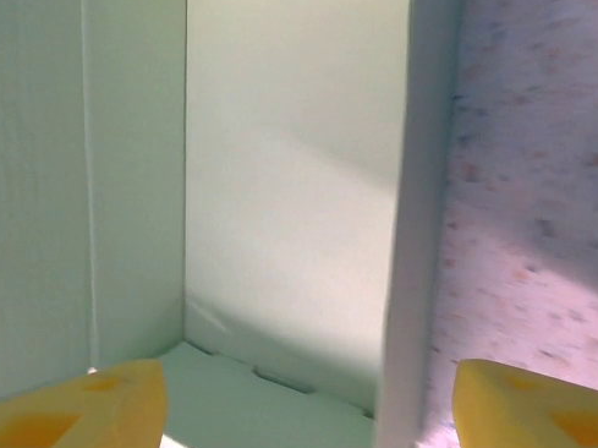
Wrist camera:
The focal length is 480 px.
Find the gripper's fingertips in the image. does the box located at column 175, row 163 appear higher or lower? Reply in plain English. The box located at column 175, row 163 is higher in the image.
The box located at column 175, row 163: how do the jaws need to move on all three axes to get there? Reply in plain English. To touch the box, the robot must shift its gripper 0.05 m to the left, 0.01 m up and 0.10 m forward.
